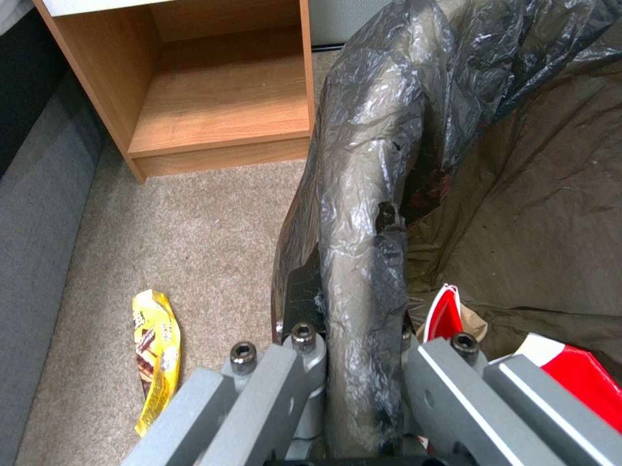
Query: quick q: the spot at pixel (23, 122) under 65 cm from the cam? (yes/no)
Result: Yes
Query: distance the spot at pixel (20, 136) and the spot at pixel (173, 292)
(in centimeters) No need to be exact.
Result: roughly 28 cm
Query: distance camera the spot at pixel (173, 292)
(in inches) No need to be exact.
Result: About 21 in from the camera.
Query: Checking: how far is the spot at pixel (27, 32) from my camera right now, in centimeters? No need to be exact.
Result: I'd say 48 cm.
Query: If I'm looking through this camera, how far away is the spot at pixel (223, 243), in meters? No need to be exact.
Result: 0.57 m or so.
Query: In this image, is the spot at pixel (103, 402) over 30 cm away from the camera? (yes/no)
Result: Yes
